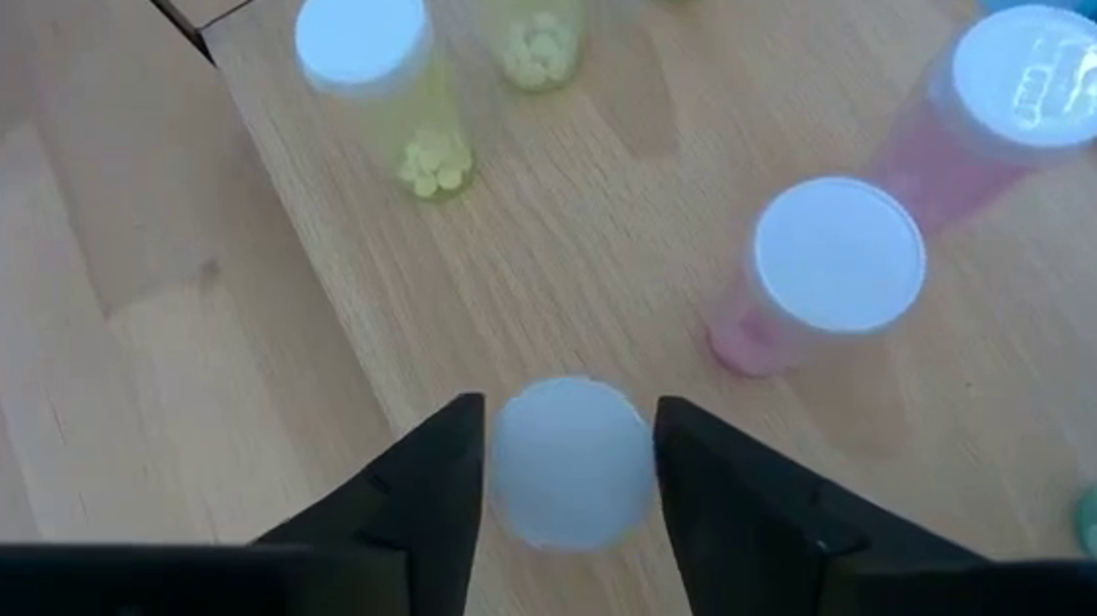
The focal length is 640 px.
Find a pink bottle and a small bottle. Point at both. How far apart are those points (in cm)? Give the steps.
Pink bottle: pixel (1019, 95), depth ≈ 10.3 cm
Small bottle: pixel (828, 284), depth ≈ 10.0 cm
Difference across the image ≈ 4.5 cm
Depth difference = 10.3 − 10.0 = 0.3 cm
Straight-line distance = √(difference across the image² + depth difference²) = √(4.5² + 0.3²) = 4.5 cm
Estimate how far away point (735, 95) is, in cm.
17.7
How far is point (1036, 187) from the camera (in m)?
0.160
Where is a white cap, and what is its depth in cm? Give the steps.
Pixel: (363, 22)
Edge pixels: (297, 39), (430, 26)
Apparent span = √((430 − 297)² + (39 − 26)²) = 134 px
Real span ≈ 2.7 cm
Distance from the camera = focal length × real span ÷ apparent span = 640 × 2.7 ÷ 134 = 12.9 cm
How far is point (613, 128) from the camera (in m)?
0.179
